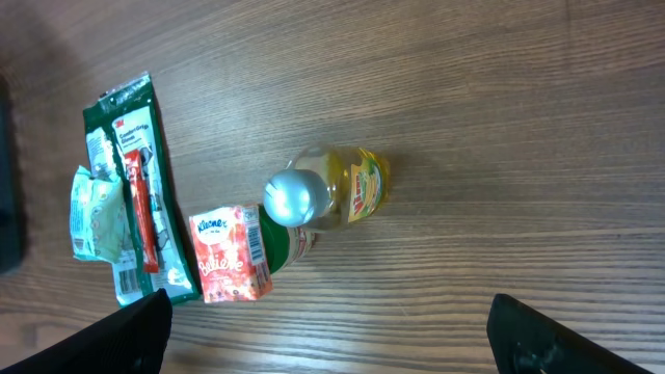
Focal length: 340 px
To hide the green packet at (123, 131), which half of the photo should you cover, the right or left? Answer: left
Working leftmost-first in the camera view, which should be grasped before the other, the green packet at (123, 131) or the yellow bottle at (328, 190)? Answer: the green packet
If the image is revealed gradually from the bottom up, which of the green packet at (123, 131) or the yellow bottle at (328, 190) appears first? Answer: the yellow bottle
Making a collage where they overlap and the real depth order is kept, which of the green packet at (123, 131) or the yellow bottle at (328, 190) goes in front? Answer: the yellow bottle
